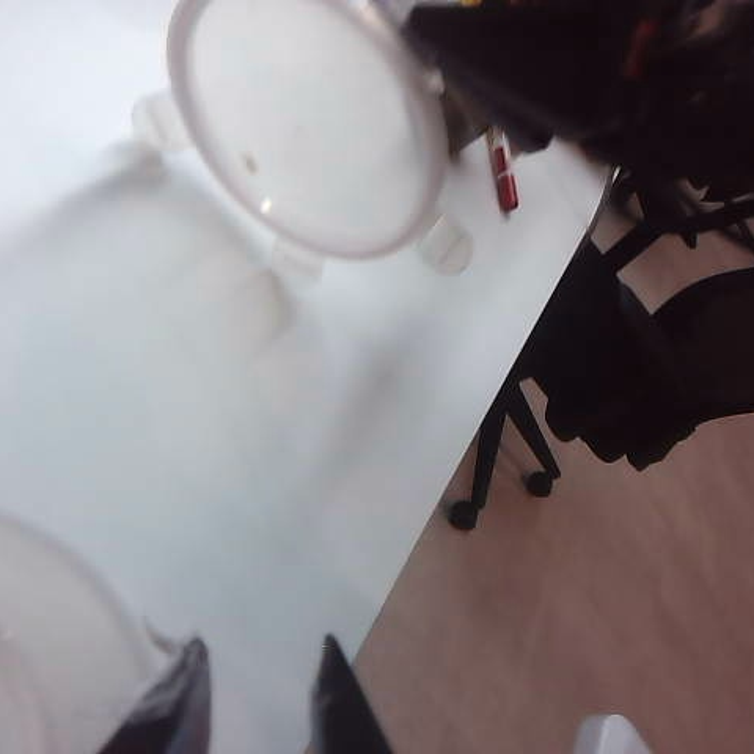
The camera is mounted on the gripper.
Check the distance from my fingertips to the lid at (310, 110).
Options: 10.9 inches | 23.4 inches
10.9 inches
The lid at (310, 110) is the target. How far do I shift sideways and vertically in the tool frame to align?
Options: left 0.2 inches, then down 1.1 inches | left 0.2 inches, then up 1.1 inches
left 0.2 inches, then up 1.1 inches
